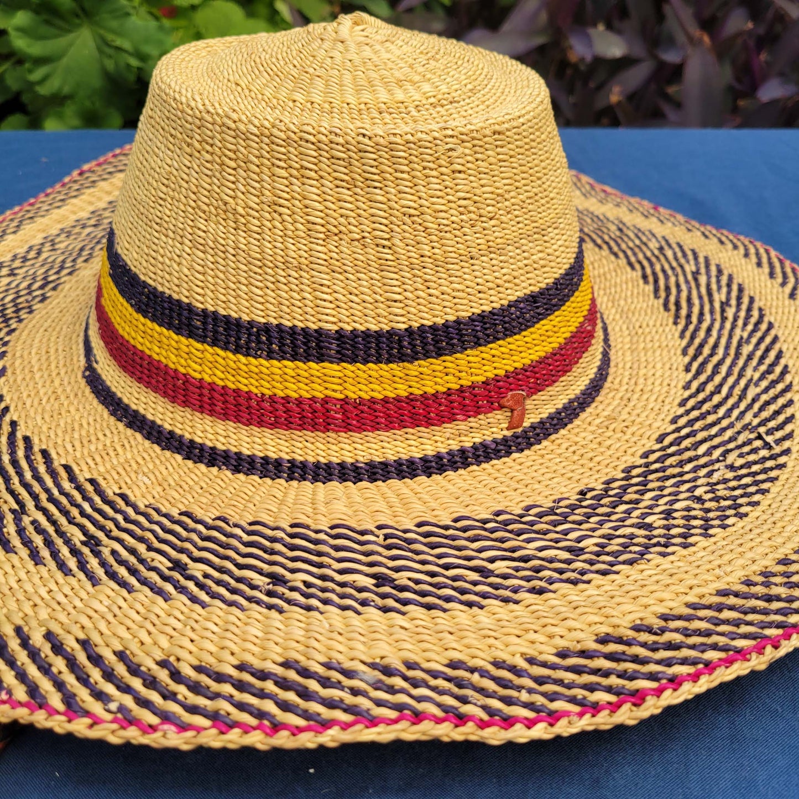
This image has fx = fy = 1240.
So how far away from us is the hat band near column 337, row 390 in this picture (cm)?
44.5

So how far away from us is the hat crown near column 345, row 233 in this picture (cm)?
42.8

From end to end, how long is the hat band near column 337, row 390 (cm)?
18.9

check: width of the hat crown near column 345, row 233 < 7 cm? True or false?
false

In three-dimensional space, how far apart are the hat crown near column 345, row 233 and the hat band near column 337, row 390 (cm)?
5.7

